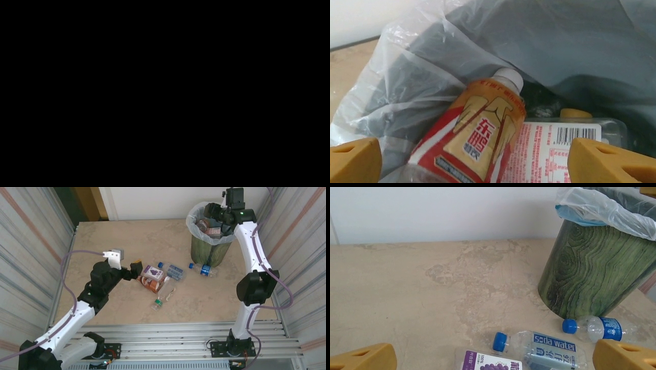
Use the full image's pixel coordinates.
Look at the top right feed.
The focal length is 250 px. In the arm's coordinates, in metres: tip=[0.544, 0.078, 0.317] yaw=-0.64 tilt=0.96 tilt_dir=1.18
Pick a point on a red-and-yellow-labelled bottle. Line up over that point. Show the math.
Red-and-yellow-labelled bottle: at (475, 143)
Going straight down, the gripper lands at: (524, 166)
Offset right in the image ≈ -0.026 m
Offset up in the image ≈ 0.011 m
Image right, in the arm's axes = (cos(yaw), sin(yaw)) = (cos(-0.64), sin(-0.64)) = (0.802, -0.597)
Image up, in the arm's axes = (-sin(yaw), cos(yaw)) = (0.597, 0.802)
Move = offset right × image right + offset up × image up = -0.026 × (0.802, -0.597) + 0.011 × (0.597, 0.802) = (-0.014, 0.024) m
Goal = tip + move = (0.544, 0.078) + (-0.014, 0.024) = (0.530, 0.102) m
Length of the move = √((-0.014)² + 0.024²) = 0.028 m
Lined up before moving (within 0.02 m)? 0.028 ≥ 0.02, so no
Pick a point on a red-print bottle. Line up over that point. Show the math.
Red-print bottle: at (556, 159)
Going straight down, the gripper lands at: (524, 166)
Offset right in the image ≈ 0.024 m
Offset up in the image ≈ 0.003 m
Image right, in the arm's axes = (cos(yaw), sin(yaw)) = (cos(-0.64), sin(-0.64)) = (0.802, -0.597)
Image up, in the arm's axes = (-sin(yaw), cos(yaw)) = (0.597, 0.802)
Move = offset right × image right + offset up × image up = 0.024 × (0.802, -0.597) + 0.003 × (0.597, 0.802) = (0.021, -0.012) m
Goal = tip + move = (0.544, 0.078) + (0.021, -0.012) = (0.565, 0.066) m
Length of the move = √(0.021² + (-0.012)²) = 0.024 m
Lined up before moving (within 0.02 m)? 0.024 ≥ 0.02, so no
